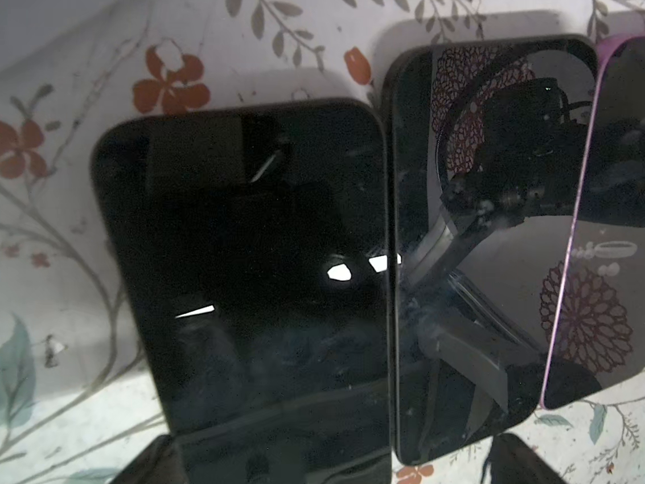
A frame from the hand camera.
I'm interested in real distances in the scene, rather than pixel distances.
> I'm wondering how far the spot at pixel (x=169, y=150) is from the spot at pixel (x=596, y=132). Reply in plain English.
Roughly 0.131 m.
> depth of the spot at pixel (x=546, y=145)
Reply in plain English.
Somewhere near 0.118 m.
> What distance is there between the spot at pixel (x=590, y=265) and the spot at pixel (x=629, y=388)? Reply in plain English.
It's about 0.108 m.
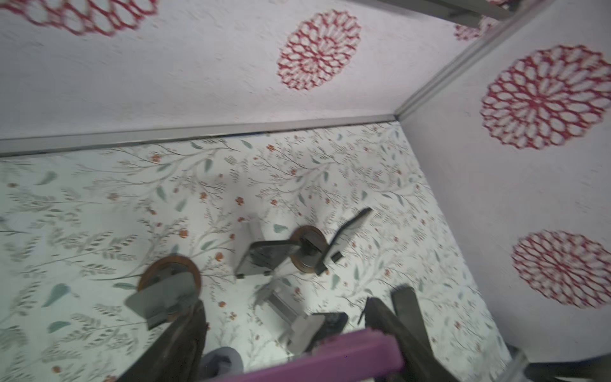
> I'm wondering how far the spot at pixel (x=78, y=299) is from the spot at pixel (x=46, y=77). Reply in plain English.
Roughly 0.294 m.
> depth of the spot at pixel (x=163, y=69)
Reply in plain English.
Somewhere near 0.341 m.
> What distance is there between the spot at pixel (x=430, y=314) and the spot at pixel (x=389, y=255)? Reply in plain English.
It's about 0.162 m.
